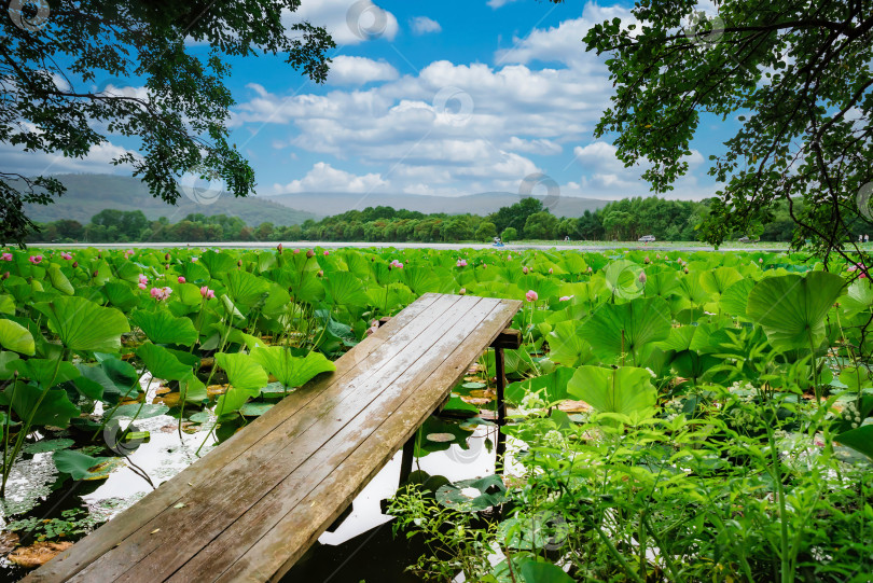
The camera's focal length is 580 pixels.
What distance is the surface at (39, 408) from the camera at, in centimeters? Approximately 257.1 cm.
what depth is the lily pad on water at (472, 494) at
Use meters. Close to 2.541 m.
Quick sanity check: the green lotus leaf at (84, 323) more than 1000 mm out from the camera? Yep
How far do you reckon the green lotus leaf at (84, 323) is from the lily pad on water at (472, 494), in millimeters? They're about 1894 mm apart.
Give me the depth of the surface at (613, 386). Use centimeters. Close to 227.1 cm.
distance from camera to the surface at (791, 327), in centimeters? Its depth is about 234.4 cm.
